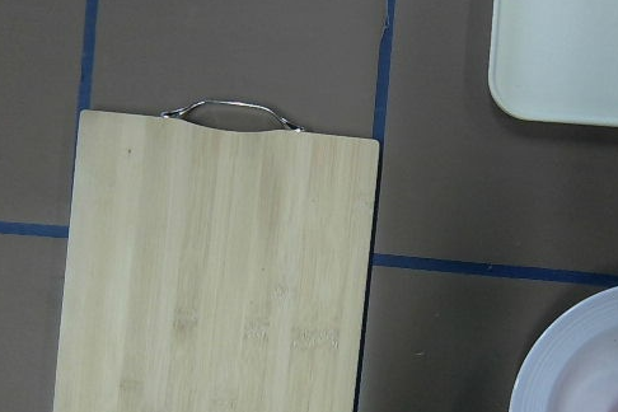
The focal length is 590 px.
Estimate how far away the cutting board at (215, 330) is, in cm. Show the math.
Physical size: about 24.2 cm
Endpoints: (62, 315), (358, 345)
Size in pixels = sqrt((358 - 62)^2 + (345 - 315)^2) = 298 px
Depth = focal length * physical size / size in pixels = 590 * 24.2 / 298 = 47.9 cm
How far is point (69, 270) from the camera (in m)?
0.477
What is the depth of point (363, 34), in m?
0.476
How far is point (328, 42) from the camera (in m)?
0.476
